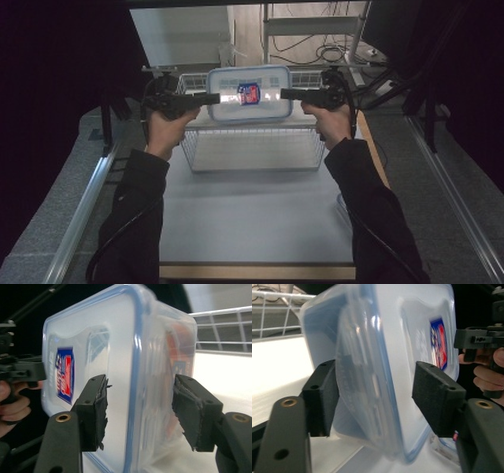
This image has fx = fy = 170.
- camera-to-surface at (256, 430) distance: 2.6 inches
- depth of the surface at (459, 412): 3.1 inches
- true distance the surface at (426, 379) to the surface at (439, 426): 1.0 inches
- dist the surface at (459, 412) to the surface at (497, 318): 10.6 inches
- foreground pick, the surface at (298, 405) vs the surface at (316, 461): The surface at (298, 405)
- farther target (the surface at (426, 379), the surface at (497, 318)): The surface at (497, 318)
